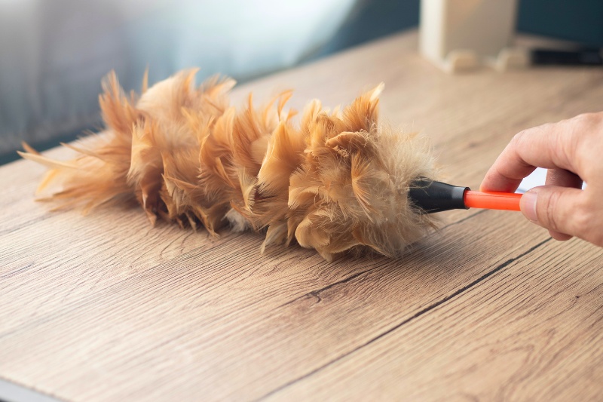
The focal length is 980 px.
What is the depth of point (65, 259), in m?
0.778
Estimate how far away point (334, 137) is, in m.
0.724
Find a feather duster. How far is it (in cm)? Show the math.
Location: (249, 167)
Opposite edges: (26, 148), (430, 179)
Size in pixels = sqrt((430 - 26)^2 + (179 - 148)^2) = 405 px
Real size ≈ 31.9 cm
Distance from the camera = focal length * real size / size in pixels = 980 * 31.9 / 405 = 77.2 cm
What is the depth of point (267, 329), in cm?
68.1
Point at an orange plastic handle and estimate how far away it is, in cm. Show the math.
Location: (492, 200)
Opposite edges: (463, 198), (518, 201)
Size in pixels = sqrt((518 - 463)^2 + (201 - 198)^2) = 55 px
Real size ≈ 4.1 cm
Distance from the camera = focal length * real size / size in pixels = 980 * 4.1 / 55 = 73.1 cm
